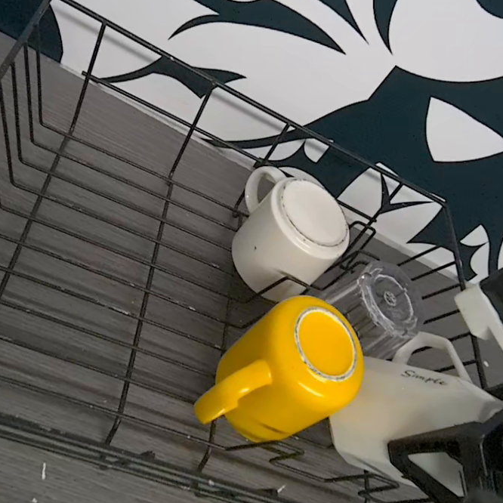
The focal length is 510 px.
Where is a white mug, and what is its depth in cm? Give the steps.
Pixel: (289, 234)
Edge pixels: (241, 225), (342, 254)
Apparent span = sqrt((342 - 241)^2 + (254 - 225)^2) = 105 px
Physical span ≈ 9.2 cm
Distance from the camera = focal length * physical span / apparent span = 510 * 9.2 / 105 = 44.7 cm
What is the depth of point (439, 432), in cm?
31.1
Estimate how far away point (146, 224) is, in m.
0.500
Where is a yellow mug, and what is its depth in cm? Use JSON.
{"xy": [297, 375], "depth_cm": 32.7}
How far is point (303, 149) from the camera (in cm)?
63.7
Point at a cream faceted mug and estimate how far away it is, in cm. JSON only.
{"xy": [415, 408], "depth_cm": 33.7}
